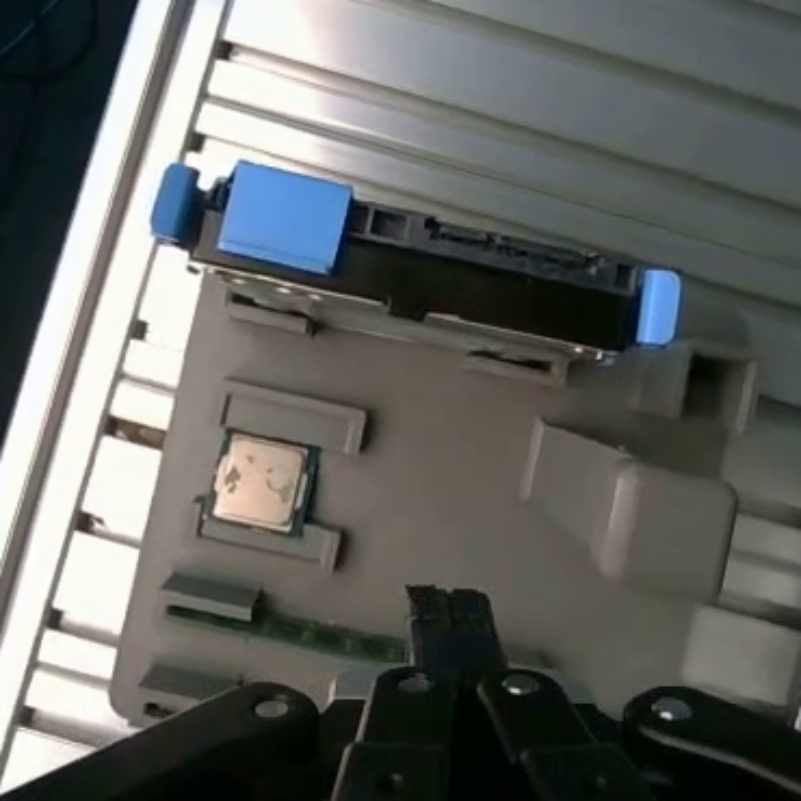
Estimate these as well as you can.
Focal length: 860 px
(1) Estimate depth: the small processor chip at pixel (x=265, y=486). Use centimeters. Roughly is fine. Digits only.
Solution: 33
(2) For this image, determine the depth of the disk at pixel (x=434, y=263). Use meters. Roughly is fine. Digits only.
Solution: 0.19
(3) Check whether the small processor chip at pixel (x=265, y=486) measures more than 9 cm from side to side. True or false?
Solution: False
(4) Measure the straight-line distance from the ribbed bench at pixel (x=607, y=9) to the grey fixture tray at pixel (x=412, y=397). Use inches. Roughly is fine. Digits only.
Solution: 7
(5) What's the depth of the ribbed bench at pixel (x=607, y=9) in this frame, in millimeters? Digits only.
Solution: 353
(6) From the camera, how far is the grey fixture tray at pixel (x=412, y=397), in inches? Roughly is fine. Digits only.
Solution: 13
